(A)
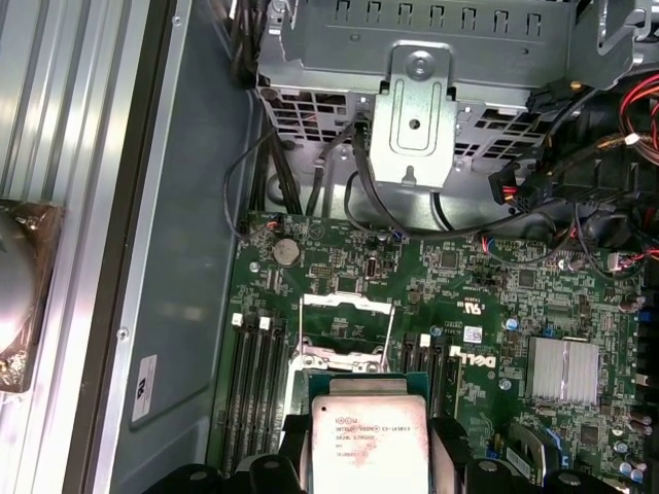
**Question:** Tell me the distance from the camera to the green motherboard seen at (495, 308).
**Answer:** 11.9 in.

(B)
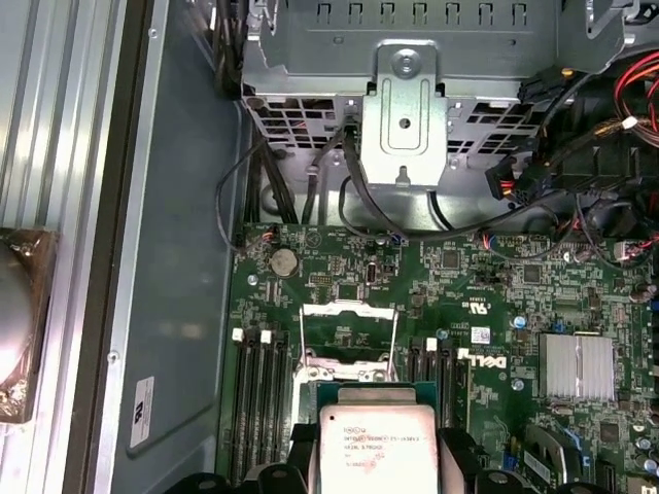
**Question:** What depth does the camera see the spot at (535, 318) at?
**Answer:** 11.4 in.

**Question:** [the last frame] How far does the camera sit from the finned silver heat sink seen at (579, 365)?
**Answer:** 10.8 in.

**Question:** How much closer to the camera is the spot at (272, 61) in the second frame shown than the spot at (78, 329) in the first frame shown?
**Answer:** 5.3 in.

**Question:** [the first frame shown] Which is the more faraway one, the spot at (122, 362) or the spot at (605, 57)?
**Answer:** The spot at (605, 57).

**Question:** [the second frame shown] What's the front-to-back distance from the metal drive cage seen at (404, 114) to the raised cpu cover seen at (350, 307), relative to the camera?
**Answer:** 2.7 in.

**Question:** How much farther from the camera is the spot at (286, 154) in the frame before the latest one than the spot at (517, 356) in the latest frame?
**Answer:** 2.1 in.

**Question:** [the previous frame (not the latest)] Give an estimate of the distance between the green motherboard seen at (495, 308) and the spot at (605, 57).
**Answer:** 6.8 in.

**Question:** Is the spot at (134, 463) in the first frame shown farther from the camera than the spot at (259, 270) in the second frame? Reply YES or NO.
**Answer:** NO.

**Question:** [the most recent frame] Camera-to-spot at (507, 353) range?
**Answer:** 11.3 in.

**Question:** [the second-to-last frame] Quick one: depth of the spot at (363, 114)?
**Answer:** 10.4 in.

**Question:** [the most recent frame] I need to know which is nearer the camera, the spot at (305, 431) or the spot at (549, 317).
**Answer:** The spot at (305, 431).

